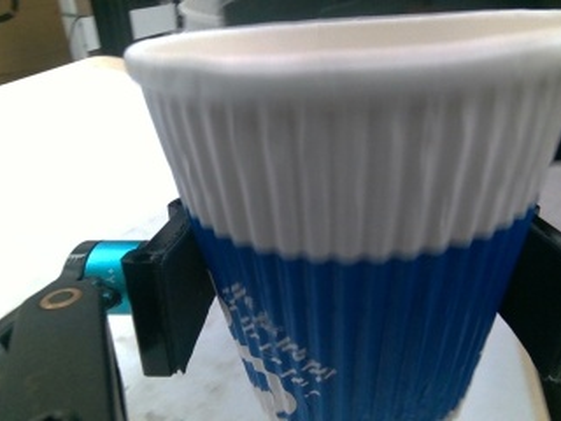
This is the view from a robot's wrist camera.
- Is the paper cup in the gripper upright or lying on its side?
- The paper cup is upright.
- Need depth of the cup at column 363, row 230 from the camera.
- 5.5 cm
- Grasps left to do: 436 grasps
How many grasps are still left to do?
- 436 grasps
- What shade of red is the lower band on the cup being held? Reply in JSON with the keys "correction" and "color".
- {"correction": "The lower band on the cup is not red.", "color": "blue"}
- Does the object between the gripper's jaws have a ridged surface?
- Yes, its surface is covered in vertical ridges.
